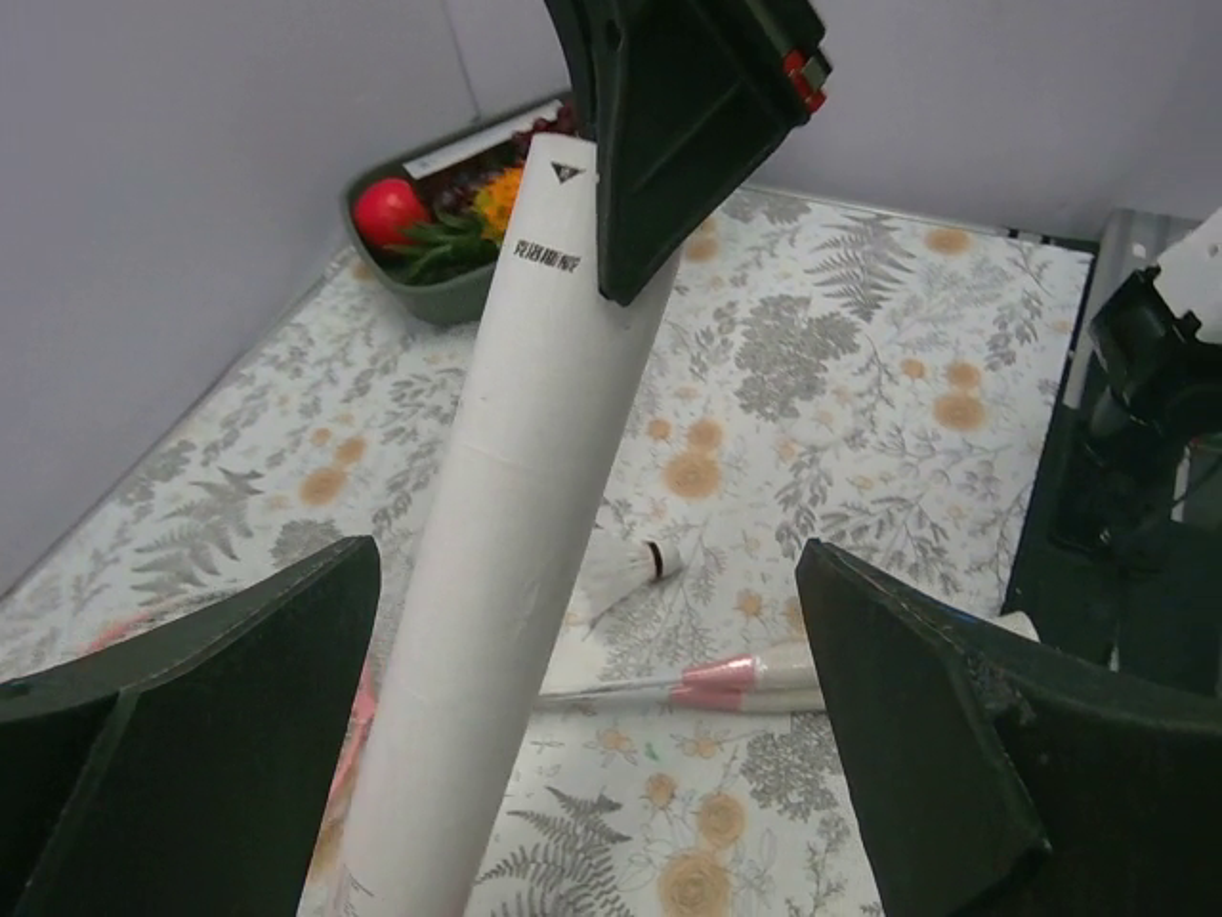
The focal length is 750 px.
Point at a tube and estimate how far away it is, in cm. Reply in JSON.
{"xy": [562, 354], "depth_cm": 26.3}
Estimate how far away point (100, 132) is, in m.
0.607
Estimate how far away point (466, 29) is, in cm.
89.6
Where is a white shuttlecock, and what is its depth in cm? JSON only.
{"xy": [617, 564], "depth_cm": 55.6}
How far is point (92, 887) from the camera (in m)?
0.069
